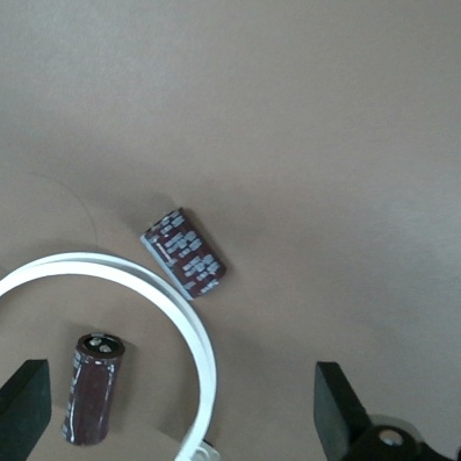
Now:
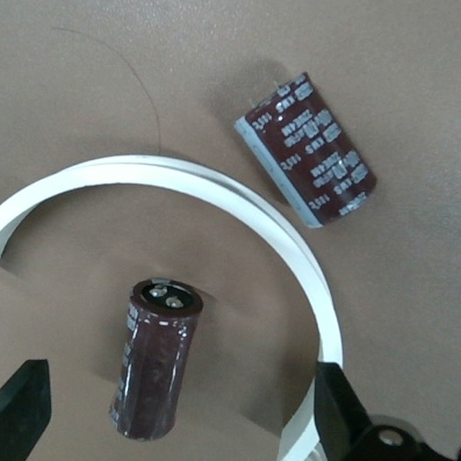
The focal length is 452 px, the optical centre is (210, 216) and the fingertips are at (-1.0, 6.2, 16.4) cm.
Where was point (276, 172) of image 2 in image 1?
[165, 267]
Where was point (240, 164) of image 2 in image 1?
[146, 258]
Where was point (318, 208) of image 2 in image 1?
[189, 288]
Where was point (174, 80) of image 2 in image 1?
[105, 205]
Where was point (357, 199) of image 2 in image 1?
[211, 283]
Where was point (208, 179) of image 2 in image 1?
[126, 271]
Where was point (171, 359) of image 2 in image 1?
[103, 388]
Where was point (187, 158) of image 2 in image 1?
[114, 254]
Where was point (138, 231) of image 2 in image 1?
[82, 302]
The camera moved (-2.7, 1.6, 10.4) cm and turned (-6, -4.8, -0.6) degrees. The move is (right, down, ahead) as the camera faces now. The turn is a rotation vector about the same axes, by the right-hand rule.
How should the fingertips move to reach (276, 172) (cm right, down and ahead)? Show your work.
Match in image 1: (165, 267)
Lens distortion: small
Without the rotation = (165, 267) rotated by (6, 4.8, 0.6) degrees = (203, 219)
Shift in x = 203 − 276 = -73 px
Pixels from centre = 203 − 210 = -7 px
Depth = (focal length × move right − pixels from centre × move ahead) / shift = (452 × (-2.7) − (-7) × 10.4) / (-73) = (-1220.4 − (-72.8)) / (-73) = -1147.6 / (-73) = 15.7 cm
Right of the camera = (x − centre x) × depth / focal length = (276 − 210) × 15.7 / 452 = 2.3 cm
Down from the camera = (y − centre y) × depth / focal length = (172 − 216) × 15.7 / 452 = -1.5 cm
From the fingertips = (right, down, depth) − fingertips = (2.3, -1.5, 15.7) − (-1.0, 6.2, 16.4) = (3.3, -7.7, -0.7) cm
Is that point where the fingertips would close? no
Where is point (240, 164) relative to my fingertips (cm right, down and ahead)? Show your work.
Match in image 1: (146, 258)
Lens distortion: small
Without the rotation = (146, 258) rotated by (6, 4.8, 0.6) degrees = (184, 210)
Shift in x = 184 − 240 = -56 px
Pixels from centre = 184 − 210 = -26 px
Depth = (focal length × move right − pixels from centre × move ahead) / shift = (452 × (-2.7) − (-26) × 10.4) / (-56) = (-1220.4 − (-270.4)) / (-56) = -950 / (-56) = 17.0 cm
Right of the camera = (x − centre x) × depth / focal length = (240 − 210) × 17.0 / 452 = 1.1 cm
Down from the camera = (y − centre y) × depth / focal length = (164 − 216) × 17.0 / 452 = -2.0 cm
From the fingertips = (right, down, depth) − fingertips = (1.1, -2.0, 17.0) − (-1.0, 6.2, 16.4) = (2.1, -8.2, 0.6) cm
Is that point where the fingertips would close? no
